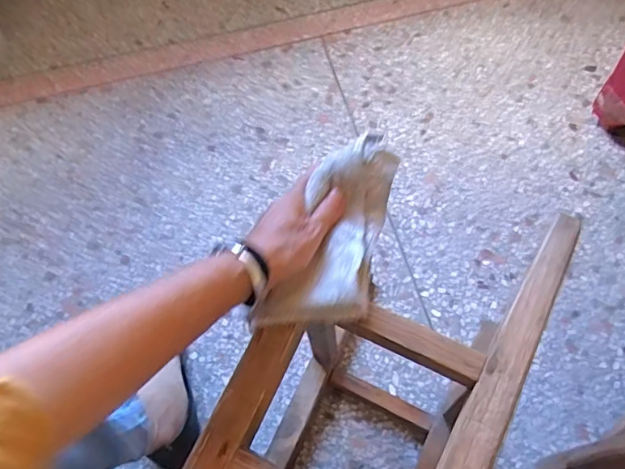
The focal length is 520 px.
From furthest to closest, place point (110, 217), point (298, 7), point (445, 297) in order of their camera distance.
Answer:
1. point (298, 7)
2. point (110, 217)
3. point (445, 297)

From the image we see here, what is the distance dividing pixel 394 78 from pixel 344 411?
24.13 inches

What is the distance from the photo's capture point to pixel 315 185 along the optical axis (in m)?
0.441

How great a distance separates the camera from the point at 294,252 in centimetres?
39.4

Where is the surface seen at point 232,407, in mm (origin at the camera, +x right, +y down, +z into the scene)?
(-60, 132, 398)

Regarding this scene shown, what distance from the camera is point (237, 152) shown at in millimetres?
923

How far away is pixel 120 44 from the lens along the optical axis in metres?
1.077

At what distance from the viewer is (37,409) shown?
10.12 inches

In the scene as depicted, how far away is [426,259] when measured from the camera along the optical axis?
2.597 feet

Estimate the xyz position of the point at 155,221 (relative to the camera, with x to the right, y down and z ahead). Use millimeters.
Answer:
(-255, -20, 862)

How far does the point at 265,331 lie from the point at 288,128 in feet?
1.896

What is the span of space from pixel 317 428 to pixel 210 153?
50.1 centimetres

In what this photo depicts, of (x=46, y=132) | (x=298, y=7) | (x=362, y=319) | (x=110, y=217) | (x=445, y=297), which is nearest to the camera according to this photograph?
(x=362, y=319)

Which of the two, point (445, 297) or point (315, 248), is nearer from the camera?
point (315, 248)

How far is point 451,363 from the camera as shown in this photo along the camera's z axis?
0.397 meters

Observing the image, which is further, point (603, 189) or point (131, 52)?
point (131, 52)

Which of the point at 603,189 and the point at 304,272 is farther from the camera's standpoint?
the point at 603,189

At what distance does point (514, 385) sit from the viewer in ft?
1.263

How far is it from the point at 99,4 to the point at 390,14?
62.2cm

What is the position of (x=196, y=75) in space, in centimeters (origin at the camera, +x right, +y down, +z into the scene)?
(-22.5, -31.0, 102.8)

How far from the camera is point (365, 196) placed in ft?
1.455

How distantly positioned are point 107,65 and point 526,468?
1012 millimetres

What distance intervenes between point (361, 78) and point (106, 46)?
20.86 inches
